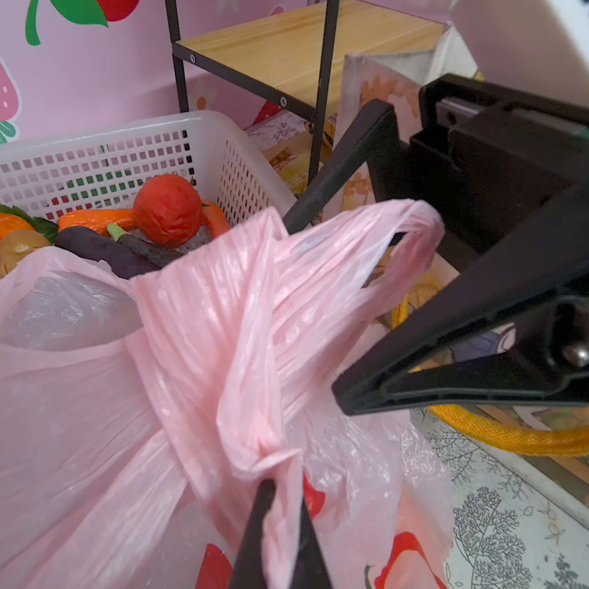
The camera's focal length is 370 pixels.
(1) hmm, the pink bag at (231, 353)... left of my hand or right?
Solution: Left
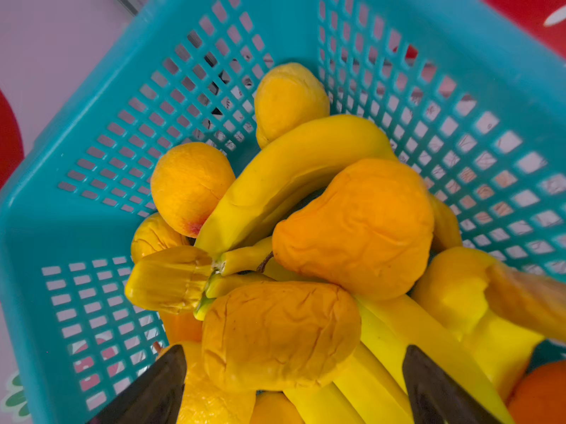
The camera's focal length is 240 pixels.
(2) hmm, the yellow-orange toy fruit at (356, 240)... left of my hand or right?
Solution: Right
